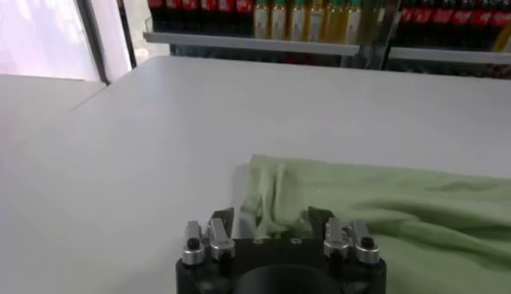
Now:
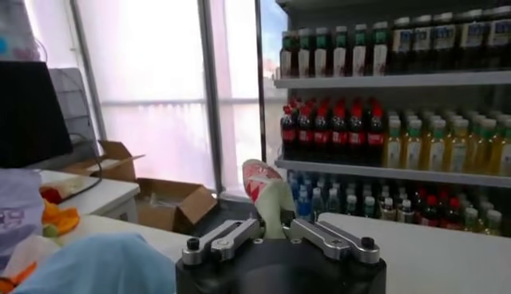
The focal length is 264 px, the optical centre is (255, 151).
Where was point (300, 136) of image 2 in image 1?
[167, 2]
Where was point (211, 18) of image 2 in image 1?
out of view
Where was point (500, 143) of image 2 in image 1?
[347, 12]
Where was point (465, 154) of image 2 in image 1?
[320, 23]
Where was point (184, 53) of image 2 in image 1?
out of view
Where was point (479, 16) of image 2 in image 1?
out of view
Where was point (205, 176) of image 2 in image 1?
[85, 69]
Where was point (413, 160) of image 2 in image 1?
[278, 29]
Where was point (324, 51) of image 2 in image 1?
out of view
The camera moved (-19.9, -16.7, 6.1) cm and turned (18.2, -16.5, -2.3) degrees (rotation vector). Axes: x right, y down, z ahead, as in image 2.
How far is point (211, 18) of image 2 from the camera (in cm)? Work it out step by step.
Match in image 1: out of view, so can't triangulate
Depth by eye ≈ 179.0 cm
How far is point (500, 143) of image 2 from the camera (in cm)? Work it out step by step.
Match in image 1: (347, 12)
Lens distortion: small
With the camera's turn undone = (347, 12) rotated by (-18.2, 16.5, 2.3) degrees = (432, 100)
Parallax in x = 432 - 500 = -68 px
Pixels from centre = 432 - 255 = 177 px
Depth = (focal length · move right - pixels from centre · move ahead) / parallax = (264 · (-19.9) - 177 · 6.1) / (-68) = (-5253.6 - 1079.7) / (-68) = -6333.3 / (-68) = 93.1 cm
